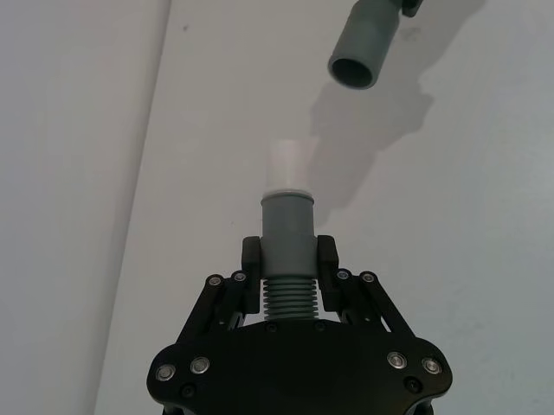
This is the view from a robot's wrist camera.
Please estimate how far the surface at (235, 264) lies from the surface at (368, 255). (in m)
0.113 m.
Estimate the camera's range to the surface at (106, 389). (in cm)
31.2 cm.
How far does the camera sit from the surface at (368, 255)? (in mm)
246 mm.
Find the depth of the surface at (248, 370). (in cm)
8.8 cm.
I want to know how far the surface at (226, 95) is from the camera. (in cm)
35.4 cm.
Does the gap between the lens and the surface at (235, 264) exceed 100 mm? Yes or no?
Yes.
